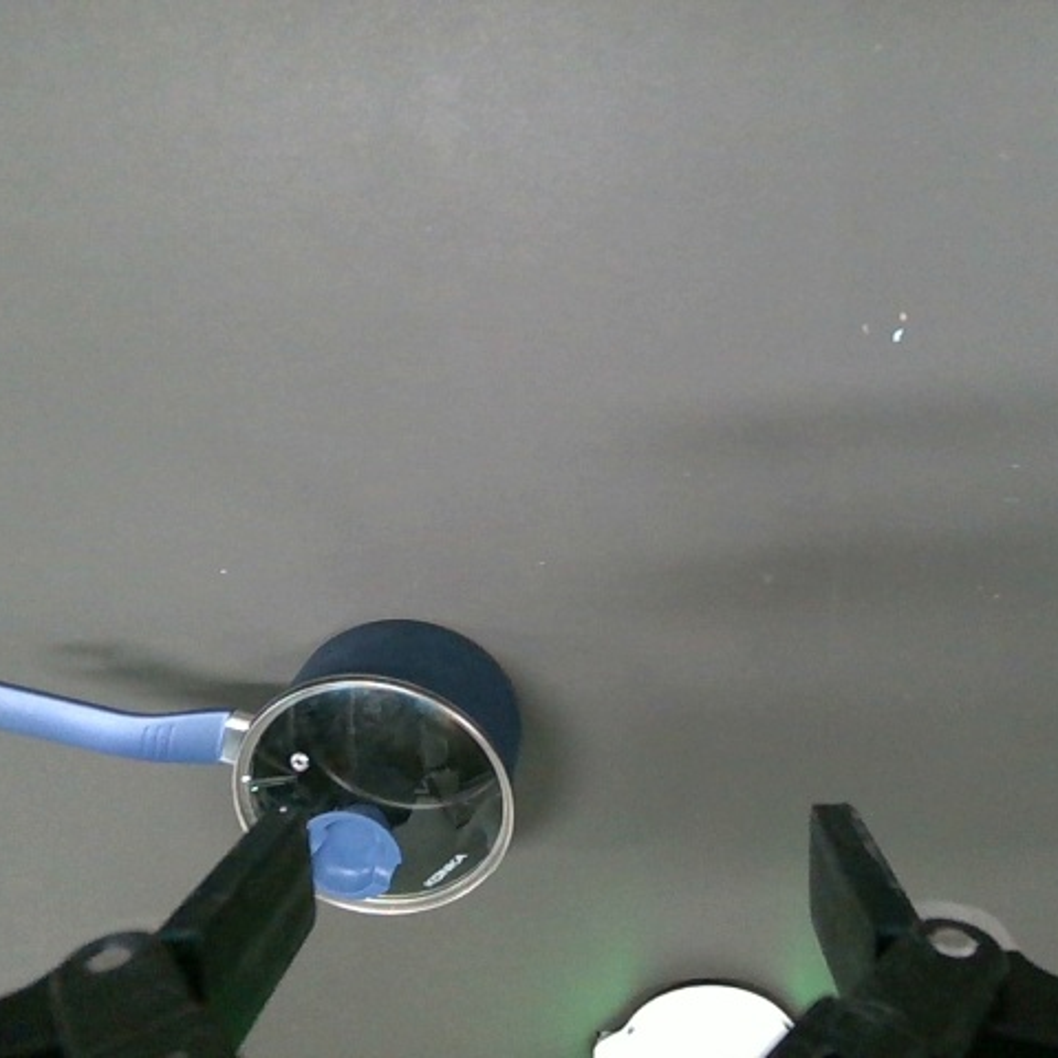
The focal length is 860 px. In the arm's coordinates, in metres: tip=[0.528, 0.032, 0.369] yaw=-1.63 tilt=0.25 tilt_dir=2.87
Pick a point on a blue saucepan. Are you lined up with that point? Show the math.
Blue saucepan: pixel (437, 662)
Spot straight below the gripper: (631, 440)
Error right in the picture ~ -0.121 m
Error up in the picture ~ -0.133 m
Picture right, in the arm's axes = (cos(yaw), sin(yaw)) = (cos(-1.63), sin(-1.63)) = (-0.059, -0.998)
Picture up, in the arm's axes = (-sin(yaw), cos(yaw)) = (0.998, -0.059)
Move = error right * picture right + error up * picture up = -0.121 * (-0.059, -0.998) + (-0.133) * (0.998, -0.059) = (-0.126, 0.129) m
Target = tip + move = (0.528, 0.032) + (-0.126, 0.129) = (0.402, 0.161) m
Distance to move = sqrt((-0.126)**2 + 0.129**2) = 0.180 m
Lined up (within 0.02 m)? 0.180 >= 0.02, so no
